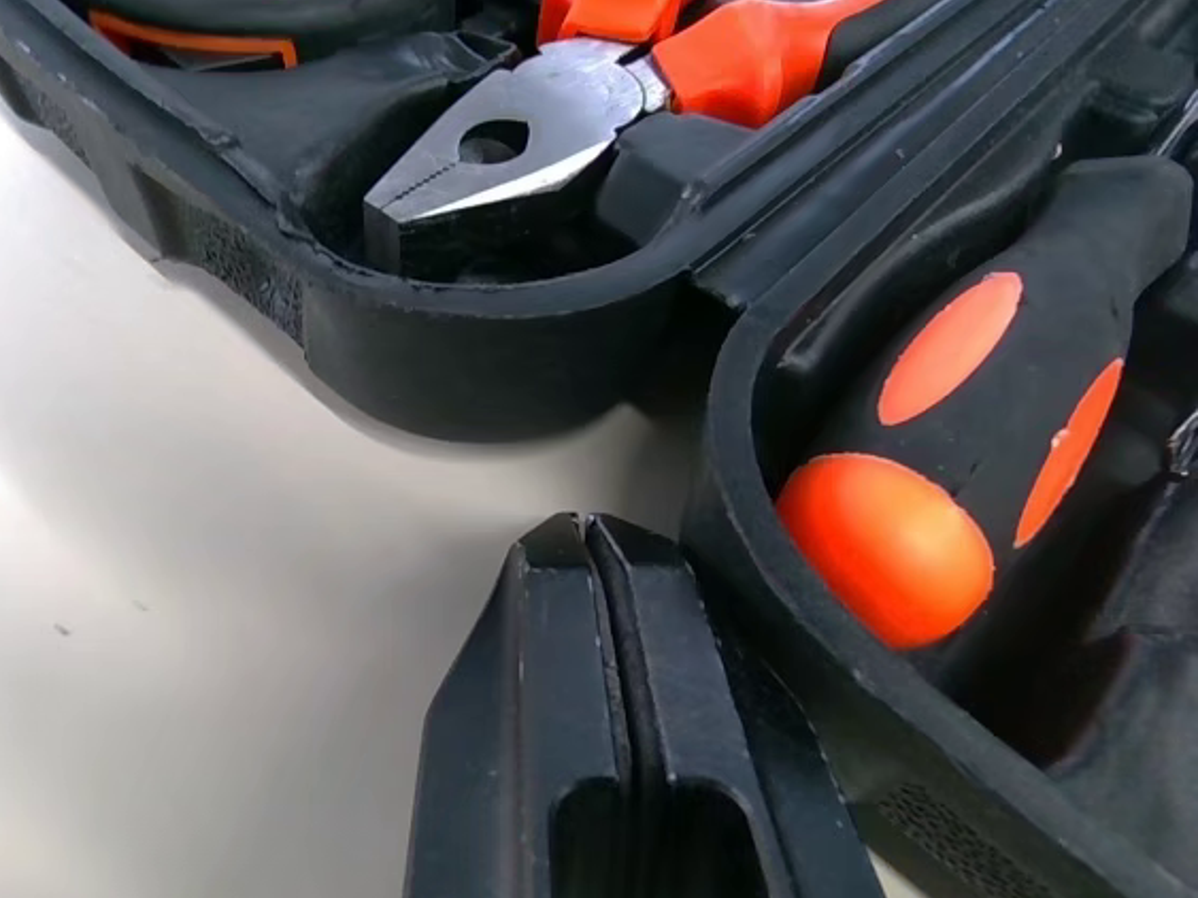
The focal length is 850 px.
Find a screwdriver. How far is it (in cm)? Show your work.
Pixel: (950, 456)
Edge pixels: (925, 315), (1089, 451)
Size in pixels = sqrt((1089 - 925)^2 + (451 - 315)^2) = 213 px
Actual size ≈ 2.2 cm
Distance from the camera = focal length * actual size / size in pixels = 850 * 2.2 / 213 = 8.8 cm
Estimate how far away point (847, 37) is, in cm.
12.4
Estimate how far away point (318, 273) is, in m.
0.090
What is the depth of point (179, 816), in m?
0.083
